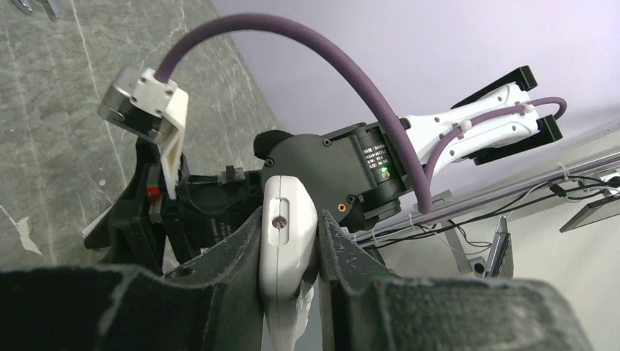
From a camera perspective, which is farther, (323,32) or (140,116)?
(323,32)

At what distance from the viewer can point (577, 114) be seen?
2.406 feet

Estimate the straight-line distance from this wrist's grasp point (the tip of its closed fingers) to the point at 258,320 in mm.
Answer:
53

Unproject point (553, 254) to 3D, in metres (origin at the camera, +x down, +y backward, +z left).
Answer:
(0.240, -0.980, -0.769)

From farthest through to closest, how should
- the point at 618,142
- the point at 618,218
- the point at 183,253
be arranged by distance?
the point at 618,218 > the point at 618,142 > the point at 183,253

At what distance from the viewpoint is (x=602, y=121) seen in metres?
0.733

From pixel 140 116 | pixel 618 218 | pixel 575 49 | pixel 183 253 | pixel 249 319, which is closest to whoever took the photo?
pixel 249 319

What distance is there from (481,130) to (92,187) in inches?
15.24

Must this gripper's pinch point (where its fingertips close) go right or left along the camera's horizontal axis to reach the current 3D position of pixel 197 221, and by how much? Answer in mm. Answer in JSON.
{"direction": "left", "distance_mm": 73}

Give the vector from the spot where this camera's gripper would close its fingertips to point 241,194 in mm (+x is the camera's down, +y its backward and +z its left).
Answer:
(-5, -86, 44)

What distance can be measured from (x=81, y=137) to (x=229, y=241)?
0.309 metres

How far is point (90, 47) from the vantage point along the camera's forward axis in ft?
1.228

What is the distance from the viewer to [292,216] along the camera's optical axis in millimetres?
113

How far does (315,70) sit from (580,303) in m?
1.138

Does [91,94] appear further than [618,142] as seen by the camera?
No

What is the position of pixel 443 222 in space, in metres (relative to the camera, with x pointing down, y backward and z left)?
(0.120, -0.836, -0.357)

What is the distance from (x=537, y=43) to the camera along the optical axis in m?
0.684

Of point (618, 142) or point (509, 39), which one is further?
point (618, 142)

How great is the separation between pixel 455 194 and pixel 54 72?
852 mm

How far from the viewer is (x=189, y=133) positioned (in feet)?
1.561

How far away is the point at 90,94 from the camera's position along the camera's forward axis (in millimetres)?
349

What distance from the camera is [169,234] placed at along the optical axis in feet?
0.687

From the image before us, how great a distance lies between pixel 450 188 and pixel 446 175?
0.038 m

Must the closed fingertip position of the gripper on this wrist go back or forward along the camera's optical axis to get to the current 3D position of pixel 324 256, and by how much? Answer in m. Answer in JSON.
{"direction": "back", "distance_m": 0.056}

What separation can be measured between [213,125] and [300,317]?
0.474 meters

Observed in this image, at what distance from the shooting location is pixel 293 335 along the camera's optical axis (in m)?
0.115

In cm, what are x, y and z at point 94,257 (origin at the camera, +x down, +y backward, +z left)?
(7.4, -28.6, 19.7)
